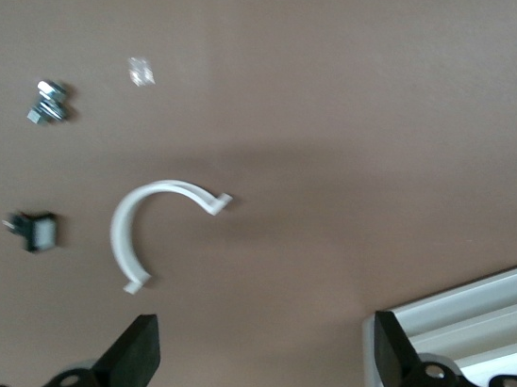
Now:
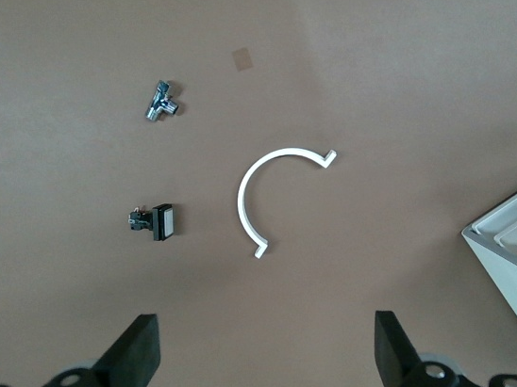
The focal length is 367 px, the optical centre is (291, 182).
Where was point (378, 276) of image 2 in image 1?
[263, 342]
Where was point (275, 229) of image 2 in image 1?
[159, 264]
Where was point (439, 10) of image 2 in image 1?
[384, 50]
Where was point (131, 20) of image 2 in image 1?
[26, 5]
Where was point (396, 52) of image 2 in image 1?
[321, 93]
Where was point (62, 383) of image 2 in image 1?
on the gripper
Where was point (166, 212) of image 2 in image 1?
[40, 223]
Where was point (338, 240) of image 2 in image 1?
[222, 293]
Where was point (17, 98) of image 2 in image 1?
out of view
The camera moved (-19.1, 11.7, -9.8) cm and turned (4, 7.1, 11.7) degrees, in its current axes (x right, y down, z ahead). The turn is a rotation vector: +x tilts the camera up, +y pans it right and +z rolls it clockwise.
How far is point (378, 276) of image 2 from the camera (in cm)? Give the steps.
Same point in image 1: (263, 342)
Lens distortion: small
With the camera's turn undone = (263, 342) rotated by (-4, -7.1, -11.7) degrees = (253, 383)
Shift in x = 253 − 378 = -125 px
Pixels from centre = 253 − 291 = -38 px
Depth = (focal length × move right − pixels from centre × move ahead) ÷ shift = (367 × (-19.1) − (-38) × (-9.8)) ÷ (-125) = (-7009.7 − 372.4) ÷ (-125) = -7382.1 ÷ (-125) = 59.1 cm
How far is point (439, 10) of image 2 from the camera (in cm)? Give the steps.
Same point in image 1: (384, 50)
Lens distortion: small
With the camera's turn undone = (384, 50) rotated by (-4, -7.1, -11.7) degrees = (311, 69)
Shift in x = 311 − 439 = -128 px
Pixels from centre = 311 − 291 = 20 px
Depth = (focal length × move right − pixels from centre × move ahead) ÷ shift = (367 × (-19.1) − 20 × (-9.8)) ÷ (-128) = (-7009.7 − (-196)) ÷ (-128) = -6813.7 ÷ (-128) = 53.2 cm
